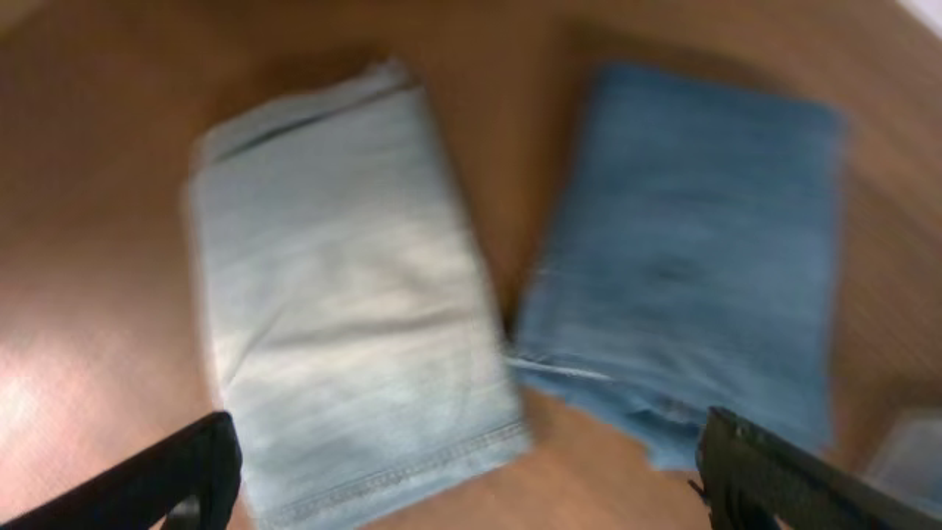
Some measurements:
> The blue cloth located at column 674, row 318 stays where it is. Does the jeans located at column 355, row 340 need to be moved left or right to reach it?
right
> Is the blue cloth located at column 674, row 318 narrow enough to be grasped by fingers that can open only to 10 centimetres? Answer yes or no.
No.
